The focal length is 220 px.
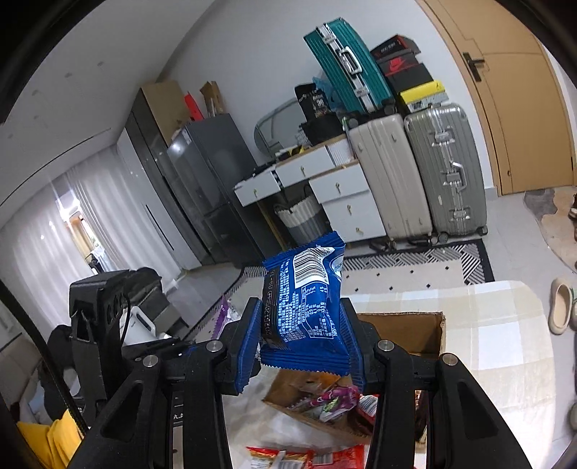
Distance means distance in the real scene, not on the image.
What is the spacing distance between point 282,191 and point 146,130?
2081 millimetres

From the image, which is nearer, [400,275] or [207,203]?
[400,275]

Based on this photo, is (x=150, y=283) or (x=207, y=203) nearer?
(x=150, y=283)

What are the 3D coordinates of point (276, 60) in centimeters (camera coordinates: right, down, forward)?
(-19.4, -169.8, 142.7)

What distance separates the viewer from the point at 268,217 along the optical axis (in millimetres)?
1983

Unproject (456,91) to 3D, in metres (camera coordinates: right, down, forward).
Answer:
(1.189, -1.185, 1.000)

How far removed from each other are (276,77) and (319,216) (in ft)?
4.433

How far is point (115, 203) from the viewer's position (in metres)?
2.676

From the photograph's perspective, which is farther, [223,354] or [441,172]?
[441,172]

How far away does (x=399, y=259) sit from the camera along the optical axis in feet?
4.370

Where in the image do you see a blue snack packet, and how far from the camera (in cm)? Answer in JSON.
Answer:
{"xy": [306, 299], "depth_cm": 10.9}

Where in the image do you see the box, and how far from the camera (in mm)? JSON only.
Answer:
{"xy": [407, 328], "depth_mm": 275}

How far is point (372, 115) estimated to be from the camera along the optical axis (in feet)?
3.547

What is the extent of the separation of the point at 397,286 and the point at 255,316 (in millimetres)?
1221

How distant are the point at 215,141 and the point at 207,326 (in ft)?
5.689

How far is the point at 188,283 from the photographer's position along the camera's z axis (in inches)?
116.63

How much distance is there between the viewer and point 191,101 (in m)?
1.847

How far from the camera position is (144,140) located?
212.4 centimetres

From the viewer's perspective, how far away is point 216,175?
1.870 metres
